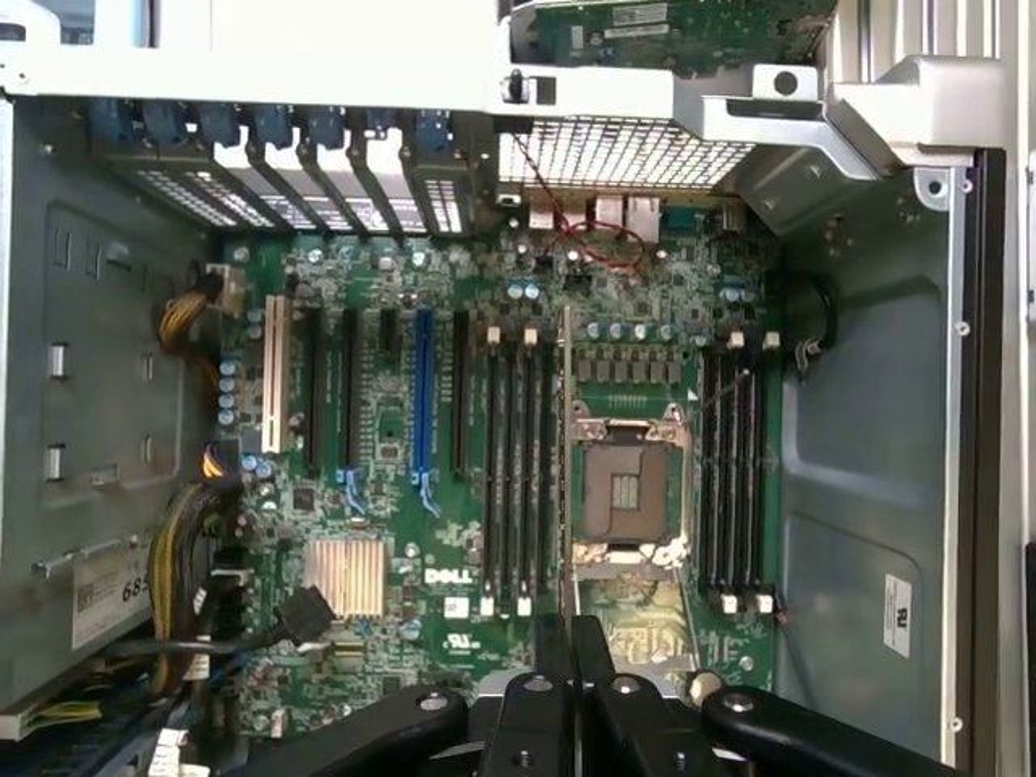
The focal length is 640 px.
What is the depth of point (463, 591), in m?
0.364
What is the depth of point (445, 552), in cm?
36.4
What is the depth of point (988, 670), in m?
0.218
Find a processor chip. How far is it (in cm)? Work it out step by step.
Location: (624, 476)
Edges: (624, 444), (624, 543)
Apparent size = 543 - 444 = 99 px
Actual size: about 5.7 cm
Distance from the camera = focal length * actual size / apparent size = 640 * 5.7 / 99 = 36.8 cm
